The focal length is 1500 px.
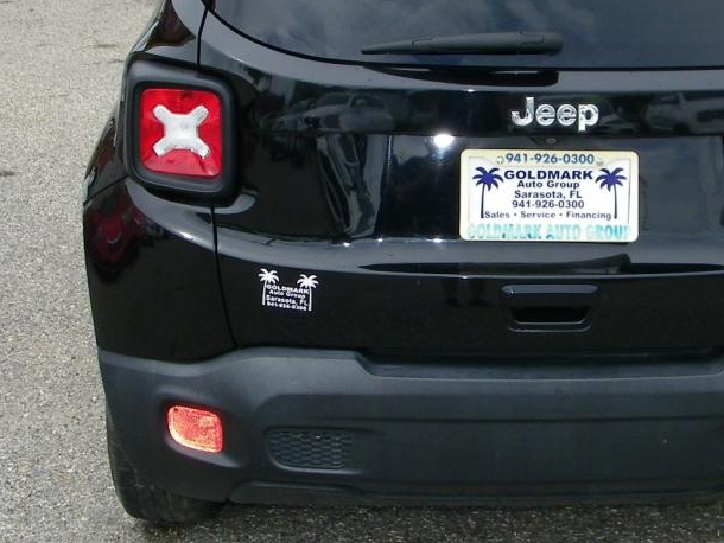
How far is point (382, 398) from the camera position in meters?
2.94

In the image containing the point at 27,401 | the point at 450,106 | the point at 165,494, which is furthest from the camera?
the point at 27,401

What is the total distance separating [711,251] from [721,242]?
0.09 feet

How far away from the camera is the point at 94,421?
452 cm

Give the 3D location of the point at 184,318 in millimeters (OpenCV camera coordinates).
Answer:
(-359, 95, 3070)

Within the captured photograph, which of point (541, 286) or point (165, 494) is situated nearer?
point (541, 286)

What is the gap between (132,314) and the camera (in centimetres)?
314

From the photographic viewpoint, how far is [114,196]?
318 cm

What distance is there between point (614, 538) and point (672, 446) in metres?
0.83

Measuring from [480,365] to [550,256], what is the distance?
26cm

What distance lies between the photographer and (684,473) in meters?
3.00

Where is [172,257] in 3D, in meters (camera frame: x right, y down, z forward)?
(-0.38, -0.03, 3.05)

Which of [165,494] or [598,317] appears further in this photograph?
[165,494]

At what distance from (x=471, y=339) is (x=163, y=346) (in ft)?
2.12

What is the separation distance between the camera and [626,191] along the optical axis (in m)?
2.91

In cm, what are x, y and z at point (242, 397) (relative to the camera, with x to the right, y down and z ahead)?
(-24, 25, 302)

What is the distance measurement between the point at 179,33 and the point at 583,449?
1.17 meters

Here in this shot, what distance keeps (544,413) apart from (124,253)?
3.04ft

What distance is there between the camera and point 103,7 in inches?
539

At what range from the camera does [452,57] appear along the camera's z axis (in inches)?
114

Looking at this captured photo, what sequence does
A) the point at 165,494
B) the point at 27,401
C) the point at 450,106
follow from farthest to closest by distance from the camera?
the point at 27,401 > the point at 165,494 > the point at 450,106

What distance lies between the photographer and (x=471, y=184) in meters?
2.91

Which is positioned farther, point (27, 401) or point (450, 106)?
point (27, 401)
